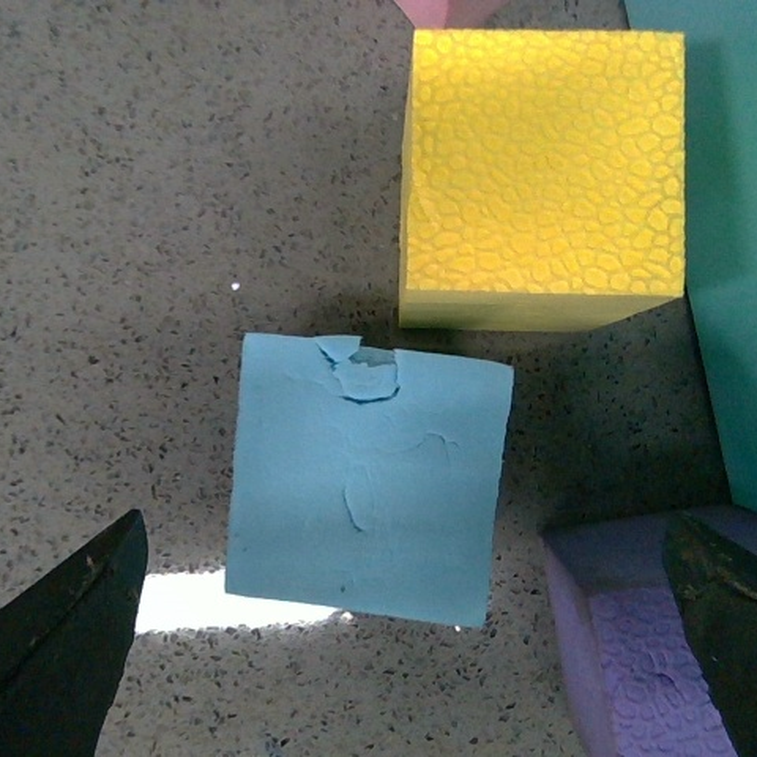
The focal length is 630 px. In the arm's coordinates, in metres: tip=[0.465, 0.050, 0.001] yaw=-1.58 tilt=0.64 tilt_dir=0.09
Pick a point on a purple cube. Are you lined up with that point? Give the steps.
Purple cube: pixel (636, 689)
Going straight down, the gripper lands at: (389, 509)
Offset right in the image ≈ 0.051 m
Offset up in the image ≈ -0.036 m
Image right, in the arm's axes = (cos(yaw), sin(yaw)) = (cos(-1.58), sin(-1.58)) = (-0.009, -1.000)
Image up, in the arm's axes = (-sin(yaw), cos(yaw)) = (1.000, -0.009)
Move = offset right * image right + offset up * image up = 0.051 * (-0.009, -1.000) + (-0.036) * (1.000, -0.009) = (-0.036, -0.051) m
Goal = tip + move = (0.465, 0.050) + (-0.036, -0.051) = (0.429, -0.001) m
Distance to move = sqrt((-0.036)^2 + (-0.051)^2) = 0.062 m
Lined up (within 0.02 m)? 0.062 >= 0.02, so no
